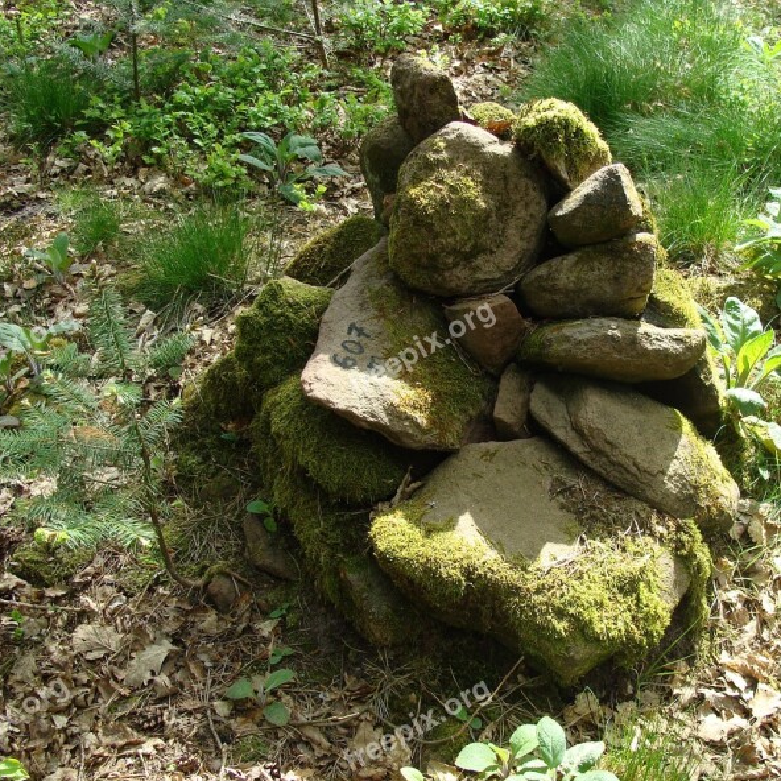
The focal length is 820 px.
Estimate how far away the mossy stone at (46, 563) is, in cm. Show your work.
Opposite edges: (12, 553), (88, 564)
True size: about 29.8 cm
Apparent size = sqrt((88 - 12)^2 + (564 - 553)^2) = 77 px
Depth = focal length * true size / apparent size = 820 * 29.8 / 77 = 317.4 cm
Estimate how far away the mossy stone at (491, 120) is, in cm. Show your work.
Opposite edges: (467, 108), (512, 130)
True size: about 20.8 cm
Apparent size = sqrt((512 - 467)^2 + (130 - 108)^2) = 50 px
Depth = focal length * true size / apparent size = 820 * 20.8 / 50 = 341.1 cm
